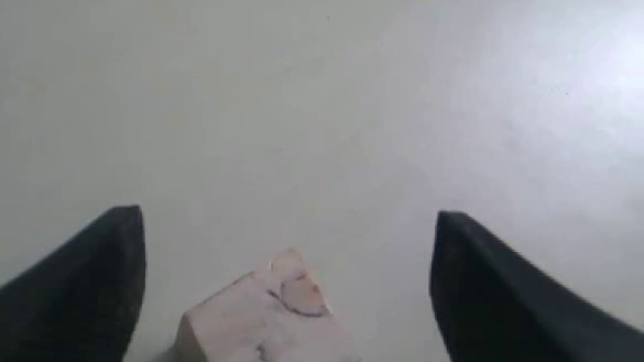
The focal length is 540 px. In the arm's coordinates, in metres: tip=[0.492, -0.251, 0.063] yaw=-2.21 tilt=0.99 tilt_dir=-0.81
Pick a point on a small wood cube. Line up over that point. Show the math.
Small wood cube: pixel (269, 338)
Spot straight below the gripper: (258, 301)
Error right in the picture ≈ 0.004 m
Error up in the picture ≈ -0.010 m
Picture right, in the arm's axes = (cos(yaw), sin(yaw)) = (cos(-2.21), sin(-2.21)) = (-0.597, -0.803)
Picture up, in the arm's axes = (-sin(yaw), cos(yaw)) = (0.803, -0.597)
Move = error right × picture right + error up × picture up = 0.004 × (-0.597, -0.803) + (-0.010) × (0.803, -0.597) = (-0.010, 0.003) m
Target = tip + move = (0.492, -0.251) + (-0.010, 0.003) = (0.482, -0.248) m
Length of the move = √((-0.010)² + 0.003²) = 0.010 m
Lined up before the move (within 0.02 m)? 0.010 < 0.02, so yes
